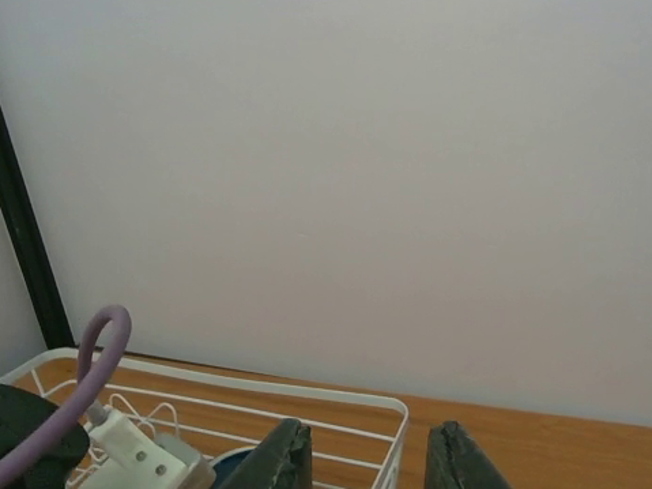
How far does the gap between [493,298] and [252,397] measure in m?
0.315

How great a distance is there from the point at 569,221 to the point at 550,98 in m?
0.116

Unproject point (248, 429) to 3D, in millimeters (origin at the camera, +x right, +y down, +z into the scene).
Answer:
(-86, 207, 597)

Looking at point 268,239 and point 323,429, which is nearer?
point 323,429

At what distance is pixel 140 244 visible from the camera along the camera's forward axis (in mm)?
742

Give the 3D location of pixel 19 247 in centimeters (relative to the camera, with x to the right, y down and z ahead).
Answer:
(-45.8, 0.5, 82.9)

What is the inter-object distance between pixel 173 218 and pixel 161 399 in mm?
228

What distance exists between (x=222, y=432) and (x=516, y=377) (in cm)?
33.2

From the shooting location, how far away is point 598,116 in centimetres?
45.3

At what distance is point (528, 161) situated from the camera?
1.610 feet

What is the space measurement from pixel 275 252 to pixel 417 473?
0.297 metres

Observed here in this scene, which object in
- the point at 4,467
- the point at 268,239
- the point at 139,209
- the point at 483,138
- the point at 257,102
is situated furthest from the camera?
the point at 139,209

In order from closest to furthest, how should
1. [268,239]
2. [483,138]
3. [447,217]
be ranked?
[483,138], [447,217], [268,239]

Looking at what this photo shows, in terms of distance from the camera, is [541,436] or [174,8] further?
[174,8]

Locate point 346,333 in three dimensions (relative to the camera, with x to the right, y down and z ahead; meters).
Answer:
(0.026, 0.108, 0.648)

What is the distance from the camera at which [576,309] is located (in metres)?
0.518

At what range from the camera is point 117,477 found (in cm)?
29.6

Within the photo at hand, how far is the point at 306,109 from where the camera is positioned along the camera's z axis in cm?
56.9

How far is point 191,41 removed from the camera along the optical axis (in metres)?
0.601

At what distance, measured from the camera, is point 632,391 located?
52.1 cm

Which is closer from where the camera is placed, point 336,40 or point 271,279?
point 336,40

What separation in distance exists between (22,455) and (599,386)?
0.524 m

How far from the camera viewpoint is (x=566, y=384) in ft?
1.801
